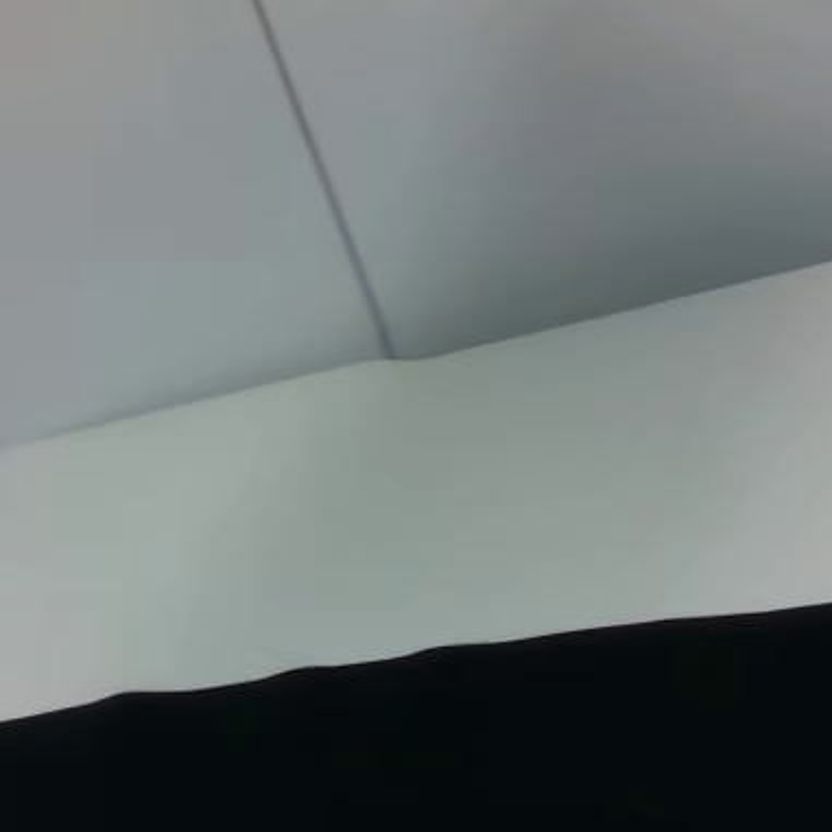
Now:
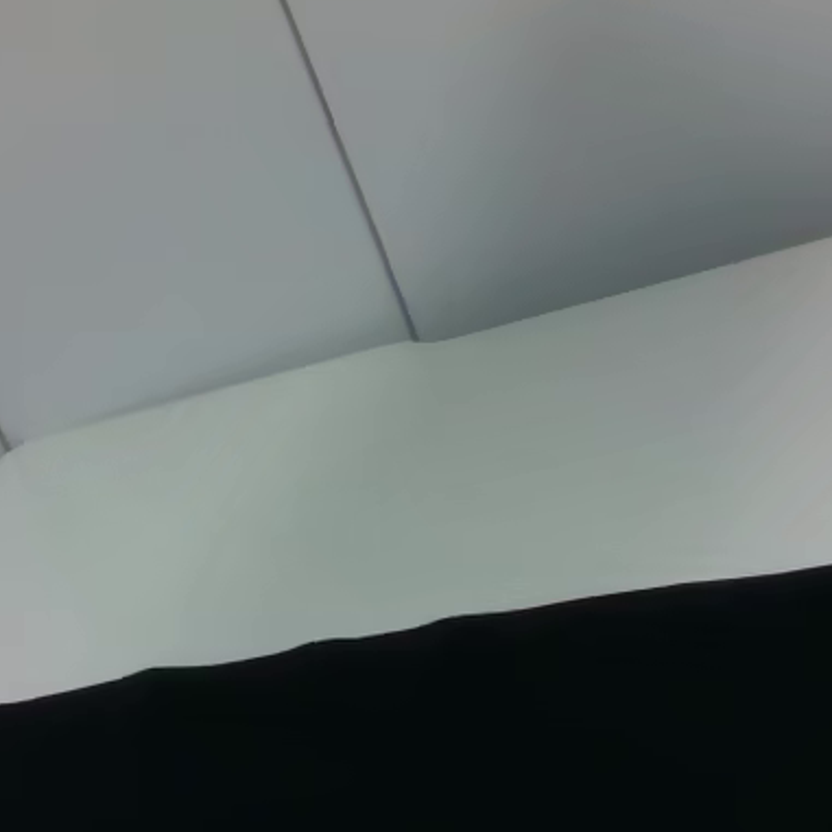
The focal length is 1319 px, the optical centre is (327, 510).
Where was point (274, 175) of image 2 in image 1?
[252, 188]
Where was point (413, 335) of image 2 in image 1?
[390, 353]
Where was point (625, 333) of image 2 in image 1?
[607, 355]
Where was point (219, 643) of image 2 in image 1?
[196, 666]
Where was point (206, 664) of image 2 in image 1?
[183, 689]
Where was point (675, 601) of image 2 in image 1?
[670, 634]
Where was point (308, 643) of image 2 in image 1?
[291, 670]
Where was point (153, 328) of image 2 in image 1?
[125, 339]
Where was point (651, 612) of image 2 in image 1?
[646, 645]
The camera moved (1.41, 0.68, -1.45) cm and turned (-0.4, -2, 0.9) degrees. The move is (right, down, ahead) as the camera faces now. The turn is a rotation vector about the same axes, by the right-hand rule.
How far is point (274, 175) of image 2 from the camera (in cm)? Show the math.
In image 1: (252, 188)
Lens distortion: small
With the camera's turn undone = (252, 188) rotated by (0.4, 2, -0.9) degrees = (293, 180)
Disparity in x = 293 − 274 = 19 px
Pixels from centre = 293 − 327 = -34 px
Depth = (focal length × move right − pixels from centre × move ahead) / disparity = (1319 × 1.41 − (-34) × (-1.45)) / 19 = (1859.79 − 49.3) / 19 = 1810.49 / 19 = 95.3 cm
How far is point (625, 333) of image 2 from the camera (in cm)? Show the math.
In image 1: (607, 355)
Lens distortion: small
With the camera's turn undone = (607, 355) rotated by (0.4, 2, -0.9) degrees = (653, 340)
Disparity in x = 653 − 625 = 28 px
Pixels from centre = 653 − 327 = 326 px
Depth = (focal length × move right − pixels from centre × move ahead) / disparity = (1319 × 1.41 − 326 × (-1.45)) / 28 = (1859.79 − (-472.7)) / 28 = 2332.49 / 28 = 83.3 cm
